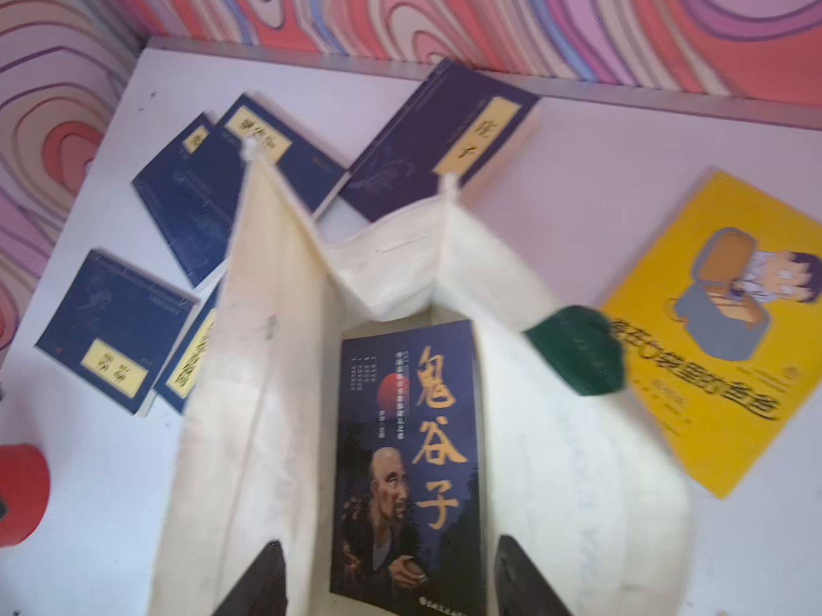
Measured against the claw, the yellow book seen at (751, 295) lies right.
In the pointing direction, the distance still to close between the jaws and the yellow book is 10 in.
